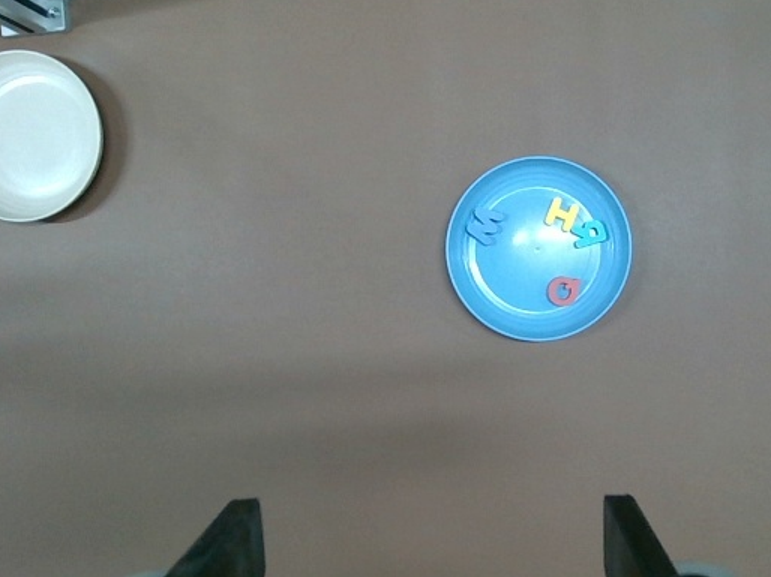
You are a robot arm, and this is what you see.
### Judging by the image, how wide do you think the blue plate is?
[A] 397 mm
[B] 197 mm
B

